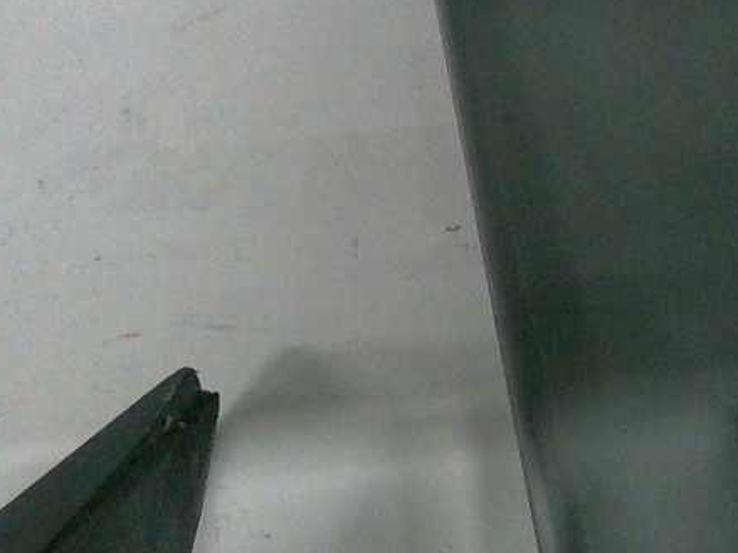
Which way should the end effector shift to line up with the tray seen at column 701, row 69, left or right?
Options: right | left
right
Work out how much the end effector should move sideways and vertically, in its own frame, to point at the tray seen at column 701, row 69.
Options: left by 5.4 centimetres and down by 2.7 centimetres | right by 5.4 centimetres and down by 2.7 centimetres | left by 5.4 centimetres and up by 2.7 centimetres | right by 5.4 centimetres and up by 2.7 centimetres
right by 5.4 centimetres and up by 2.7 centimetres
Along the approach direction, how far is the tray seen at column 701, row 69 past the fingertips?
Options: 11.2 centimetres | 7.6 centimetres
7.6 centimetres
